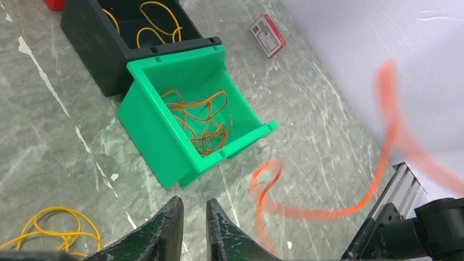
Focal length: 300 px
Which is less likely to get stuck when fed through a small hole, the adjoining green bin at (x=189, y=72) or the small red-and-white box at (x=263, y=28)?
A. the small red-and-white box
B. the adjoining green bin
A

Is the black bin at (x=105, y=47) farther from the right or left edge of the photo?
A. left
B. right
B

